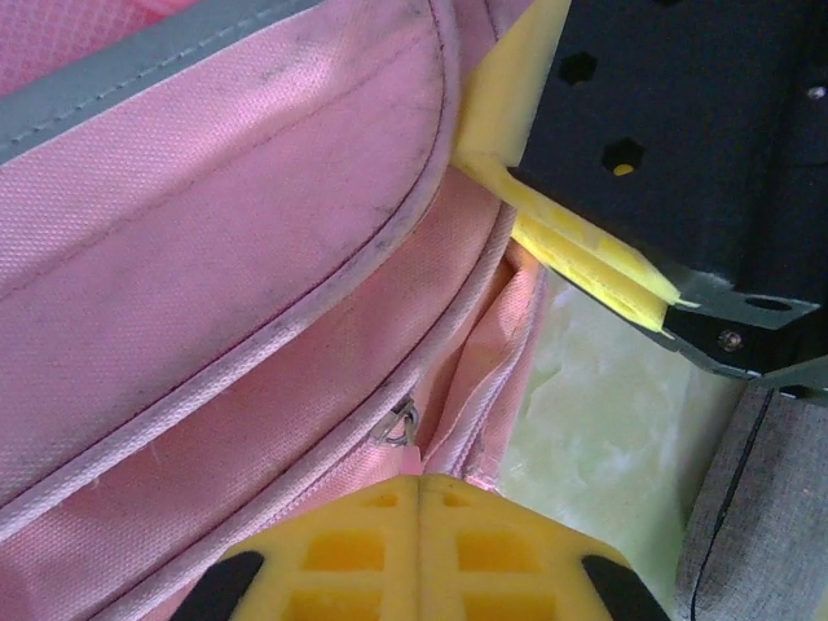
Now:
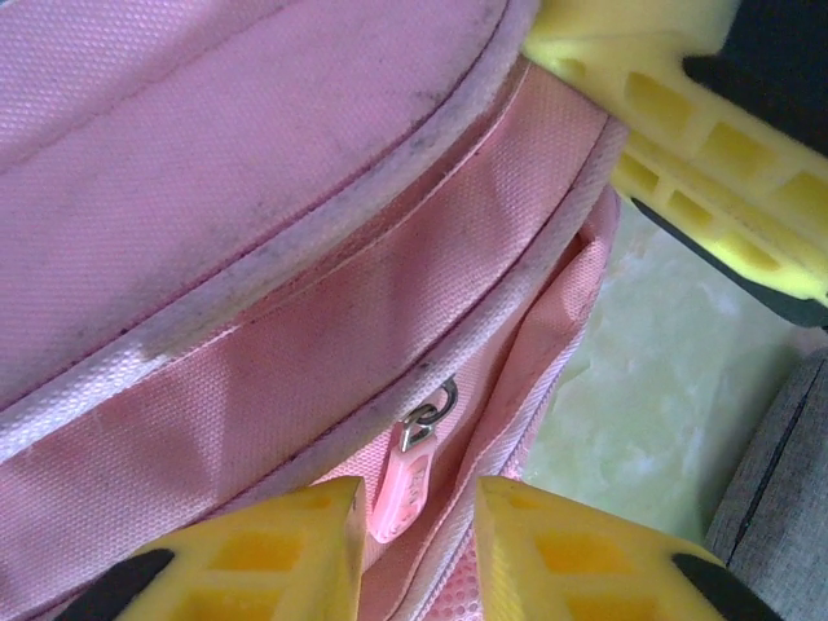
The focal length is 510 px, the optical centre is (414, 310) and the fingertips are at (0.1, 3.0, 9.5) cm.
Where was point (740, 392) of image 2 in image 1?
[711, 388]
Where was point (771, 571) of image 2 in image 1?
[749, 559]
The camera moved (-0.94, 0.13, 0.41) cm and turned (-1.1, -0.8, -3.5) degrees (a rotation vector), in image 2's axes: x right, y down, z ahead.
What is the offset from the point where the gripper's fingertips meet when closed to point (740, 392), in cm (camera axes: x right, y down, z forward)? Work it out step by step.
In image 1: (711, 388)
Lens distortion: small
With the camera's turn undone = (711, 388) rotated by (1.1, 0.8, 3.5) degrees = (715, 397)
Parallax in x = 715 - 740 = -25 px
Pixels from centre = 715 - 414 = 301 px
Depth = (focal length * move right - pixels from centre * move ahead) / parallax = (510 * (-0.94) - 301 * 0.41) / (-25) = (-479.4 - 123.41) / (-25) = -602.81 / (-25) = 24.1 cm
Right of the camera ~ 15.6 cm
Down from the camera ~ 3.9 cm
From the fingertips = (right, down, depth) - fingertips = (15.6, 3.9, 24.1) - (0.1, 3.0, 9.5) = (15.5, 0.9, 14.6) cm
Would closing now pinch that exact spot? no
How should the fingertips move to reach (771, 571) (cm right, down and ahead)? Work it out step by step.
In image 1: (749, 559)
Lens distortion: small
With the camera's turn undone = (749, 559) rotated by (1.1, 0.8, 3.5) degrees = (740, 569)
Parallax in x = 740 - 771 = -31 px
Pixels from centre = 740 - 414 = 326 px
Depth = (focal length * move right - pixels from centre * move ahead) / parallax = (510 * (-0.94) - 326 * 0.41) / (-31) = (-479.4 - 133.66) / (-31) = -613.06 / (-31) = 19.8 cm
Right of the camera ~ 14.1 cm
Down from the camera ~ 10.3 cm
From the fingertips = (right, down, depth) - fingertips = (14.1, 10.3, 19.8) - (0.1, 3.0, 9.5) = (14.0, 7.3, 10.3) cm
Would closing now pinch that exact spot? no
